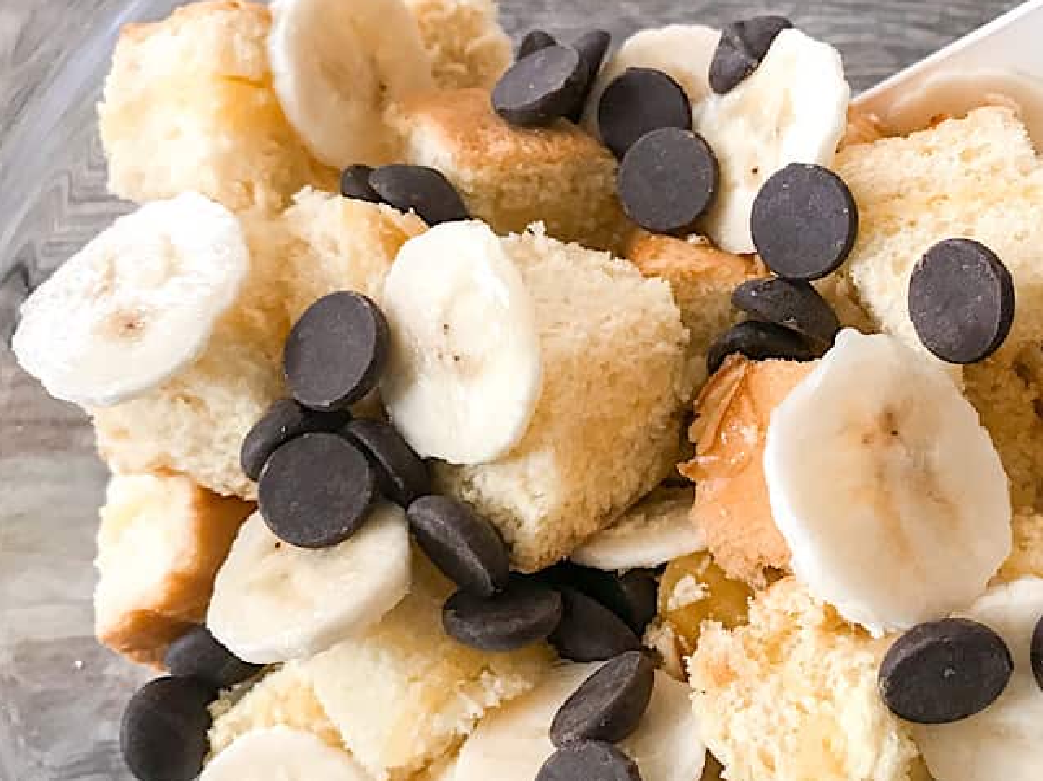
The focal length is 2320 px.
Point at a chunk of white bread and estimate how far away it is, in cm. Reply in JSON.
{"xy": [583, 404], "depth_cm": 26.9}
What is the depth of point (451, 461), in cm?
26.8
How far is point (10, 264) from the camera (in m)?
0.32
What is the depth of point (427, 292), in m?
0.27
